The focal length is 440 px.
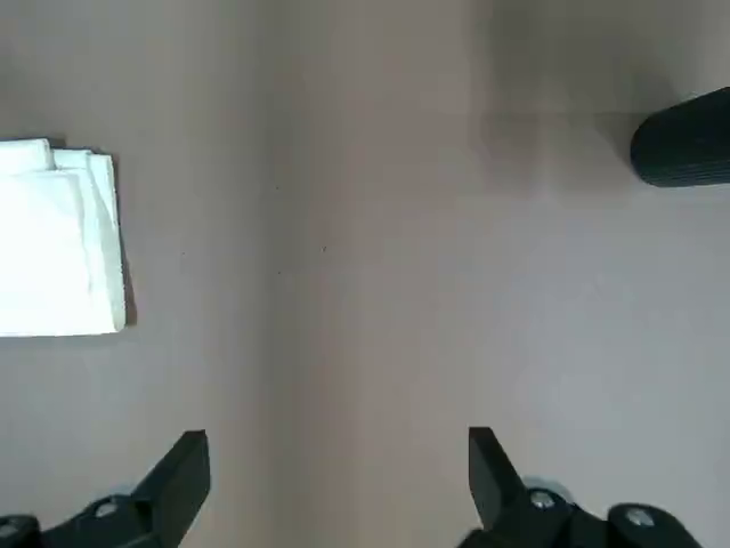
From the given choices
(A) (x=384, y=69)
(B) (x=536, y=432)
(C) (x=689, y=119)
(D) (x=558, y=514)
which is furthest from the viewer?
(B) (x=536, y=432)

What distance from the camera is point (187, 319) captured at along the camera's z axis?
0.598 metres

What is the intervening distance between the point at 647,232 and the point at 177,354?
0.647 m

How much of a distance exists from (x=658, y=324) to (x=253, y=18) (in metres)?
0.656

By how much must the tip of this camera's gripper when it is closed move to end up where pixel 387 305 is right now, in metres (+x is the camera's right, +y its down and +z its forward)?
(0.036, -0.015, 0.435)

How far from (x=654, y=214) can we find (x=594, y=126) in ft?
0.454

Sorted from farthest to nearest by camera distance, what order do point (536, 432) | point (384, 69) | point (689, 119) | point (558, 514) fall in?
point (536, 432), point (384, 69), point (689, 119), point (558, 514)

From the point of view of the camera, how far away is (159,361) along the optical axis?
60.8 centimetres

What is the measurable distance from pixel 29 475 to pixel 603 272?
0.857m

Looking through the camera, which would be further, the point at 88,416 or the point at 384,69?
the point at 88,416

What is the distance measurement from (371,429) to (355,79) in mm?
465

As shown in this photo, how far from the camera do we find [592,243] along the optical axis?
0.573m

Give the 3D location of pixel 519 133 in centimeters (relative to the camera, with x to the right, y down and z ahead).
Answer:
(19.3, -18.0, 55.5)

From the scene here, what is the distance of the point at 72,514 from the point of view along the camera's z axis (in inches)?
25.41

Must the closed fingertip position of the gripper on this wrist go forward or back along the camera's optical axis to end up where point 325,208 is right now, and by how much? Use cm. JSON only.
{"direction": "forward", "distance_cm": 41.7}

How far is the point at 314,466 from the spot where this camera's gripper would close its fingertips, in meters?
0.522

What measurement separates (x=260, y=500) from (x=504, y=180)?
1.837 feet

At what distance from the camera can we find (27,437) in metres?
0.629

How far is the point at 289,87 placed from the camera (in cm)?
55.2

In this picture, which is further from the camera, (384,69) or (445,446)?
(445,446)

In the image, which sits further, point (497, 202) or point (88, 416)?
point (88, 416)

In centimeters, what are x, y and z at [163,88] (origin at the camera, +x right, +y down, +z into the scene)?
(-25.7, -23.8, 55.6)

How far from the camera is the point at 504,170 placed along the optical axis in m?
0.562

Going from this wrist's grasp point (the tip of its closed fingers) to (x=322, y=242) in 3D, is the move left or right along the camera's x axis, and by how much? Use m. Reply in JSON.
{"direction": "left", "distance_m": 0.049}

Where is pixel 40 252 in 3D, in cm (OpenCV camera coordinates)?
(-43.3, -3.1, 58.2)

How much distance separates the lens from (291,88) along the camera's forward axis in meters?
0.552

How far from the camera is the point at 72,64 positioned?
55.3 centimetres
